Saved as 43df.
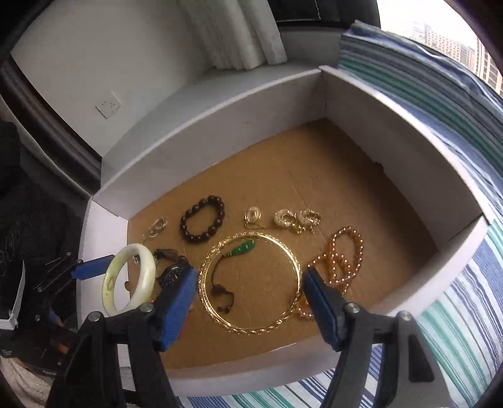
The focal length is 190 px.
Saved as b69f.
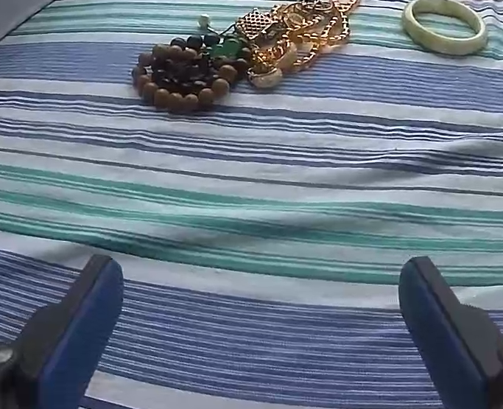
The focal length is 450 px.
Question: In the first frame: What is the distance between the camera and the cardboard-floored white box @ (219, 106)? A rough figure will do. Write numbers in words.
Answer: twenty-four centimetres

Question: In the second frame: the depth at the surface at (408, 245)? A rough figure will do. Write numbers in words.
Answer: twenty-two centimetres

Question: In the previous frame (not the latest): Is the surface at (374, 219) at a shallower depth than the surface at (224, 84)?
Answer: yes

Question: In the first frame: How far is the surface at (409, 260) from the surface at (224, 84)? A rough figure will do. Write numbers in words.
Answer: sixty-five centimetres

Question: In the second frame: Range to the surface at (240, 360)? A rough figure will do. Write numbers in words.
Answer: nineteen centimetres

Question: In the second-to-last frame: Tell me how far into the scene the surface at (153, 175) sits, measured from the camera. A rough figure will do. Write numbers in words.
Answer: twenty-eight centimetres

